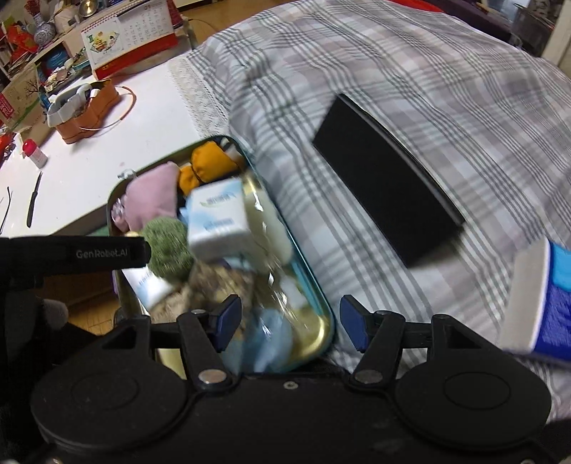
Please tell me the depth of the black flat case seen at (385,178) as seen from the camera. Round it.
8 inches
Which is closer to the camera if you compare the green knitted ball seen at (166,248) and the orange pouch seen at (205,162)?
the green knitted ball
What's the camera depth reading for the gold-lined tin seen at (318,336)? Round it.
10 inches
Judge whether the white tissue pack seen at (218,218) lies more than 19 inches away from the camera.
no
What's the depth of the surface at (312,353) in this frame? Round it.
9 inches
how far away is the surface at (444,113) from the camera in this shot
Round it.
11 inches
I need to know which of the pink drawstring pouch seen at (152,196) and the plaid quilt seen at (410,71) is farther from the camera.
the plaid quilt
